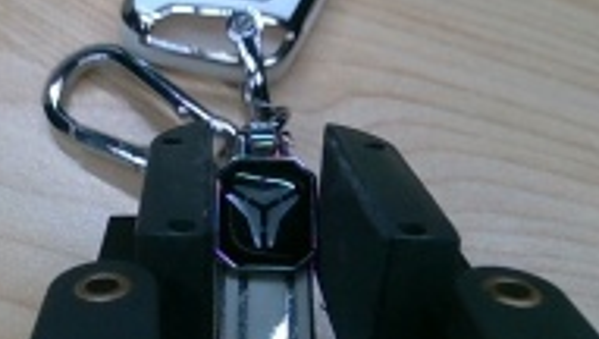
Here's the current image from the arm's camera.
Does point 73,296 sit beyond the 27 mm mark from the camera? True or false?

true

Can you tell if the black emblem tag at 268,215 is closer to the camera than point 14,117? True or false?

true

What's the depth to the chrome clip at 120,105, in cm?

roughly 13.7 cm

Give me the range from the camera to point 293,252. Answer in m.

roughly 0.093 m

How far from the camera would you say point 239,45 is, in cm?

roughly 13.4 cm

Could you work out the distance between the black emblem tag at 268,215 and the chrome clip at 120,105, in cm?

roughly 5.7 cm

